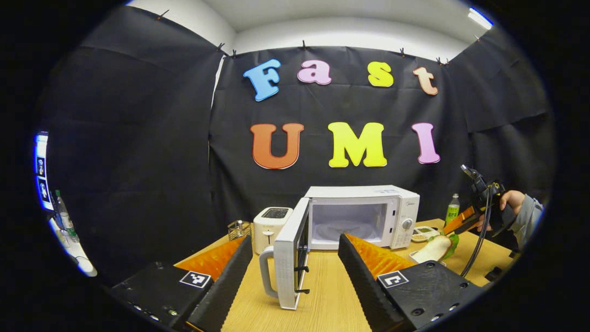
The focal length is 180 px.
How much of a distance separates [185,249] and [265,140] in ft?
2.835

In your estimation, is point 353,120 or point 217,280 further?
point 353,120

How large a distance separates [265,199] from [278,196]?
78mm

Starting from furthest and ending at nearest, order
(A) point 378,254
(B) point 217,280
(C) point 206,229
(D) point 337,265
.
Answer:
(C) point 206,229 → (D) point 337,265 → (A) point 378,254 → (B) point 217,280

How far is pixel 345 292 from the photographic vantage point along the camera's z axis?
0.293 meters

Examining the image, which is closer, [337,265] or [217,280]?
[217,280]

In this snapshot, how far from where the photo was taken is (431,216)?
0.786m

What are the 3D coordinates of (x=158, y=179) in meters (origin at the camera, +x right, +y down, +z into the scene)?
(-0.670, 0.078, 0.656)

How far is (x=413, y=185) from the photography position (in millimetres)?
829

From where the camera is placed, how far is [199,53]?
0.777 meters

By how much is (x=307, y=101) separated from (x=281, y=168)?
18.88 inches

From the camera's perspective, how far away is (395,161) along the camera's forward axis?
86.5 centimetres

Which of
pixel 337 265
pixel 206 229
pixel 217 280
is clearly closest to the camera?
pixel 217 280

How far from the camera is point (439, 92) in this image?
2.625 ft

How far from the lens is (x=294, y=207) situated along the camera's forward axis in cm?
92.9

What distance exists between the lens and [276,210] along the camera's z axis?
2.143 ft

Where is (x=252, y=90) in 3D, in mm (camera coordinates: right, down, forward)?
(-276, -553, 1006)

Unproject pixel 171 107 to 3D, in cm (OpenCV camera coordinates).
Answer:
(-65.8, -34.7, 70.0)

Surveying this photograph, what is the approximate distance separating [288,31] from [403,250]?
178.3cm

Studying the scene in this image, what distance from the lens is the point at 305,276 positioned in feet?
1.247

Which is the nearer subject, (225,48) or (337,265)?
(337,265)

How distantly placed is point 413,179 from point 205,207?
1.216 metres

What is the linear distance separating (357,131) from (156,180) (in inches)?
43.75
